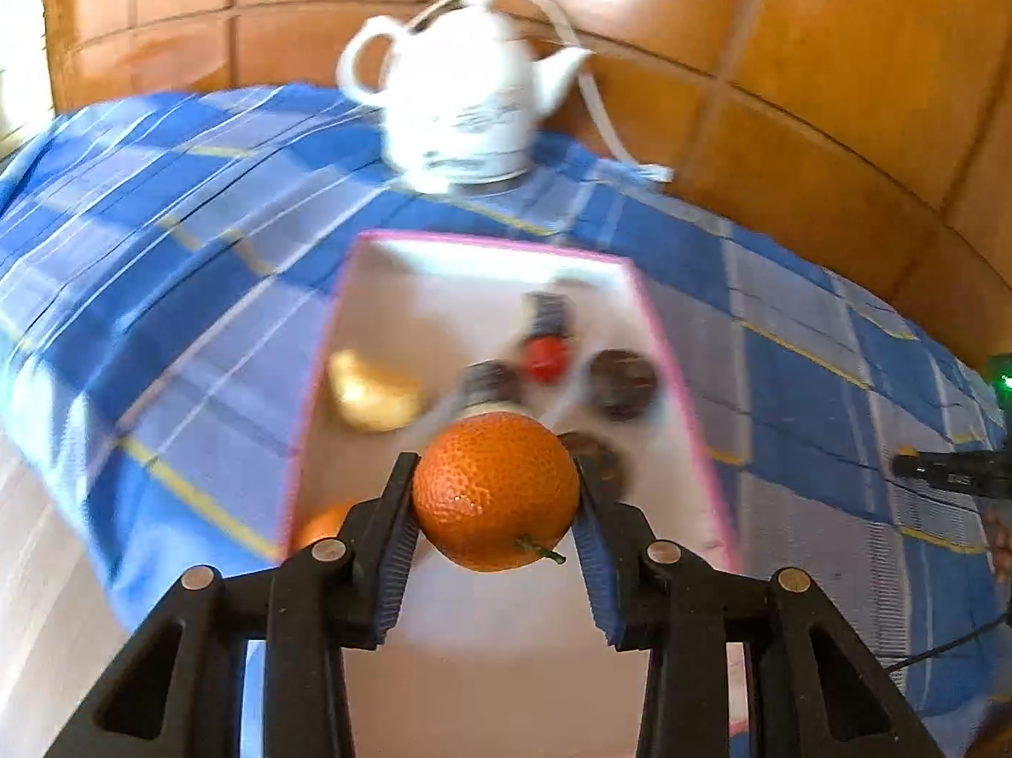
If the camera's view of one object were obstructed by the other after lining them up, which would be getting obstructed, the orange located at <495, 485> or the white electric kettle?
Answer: the white electric kettle
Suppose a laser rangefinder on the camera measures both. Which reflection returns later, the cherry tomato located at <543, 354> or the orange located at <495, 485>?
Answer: the cherry tomato
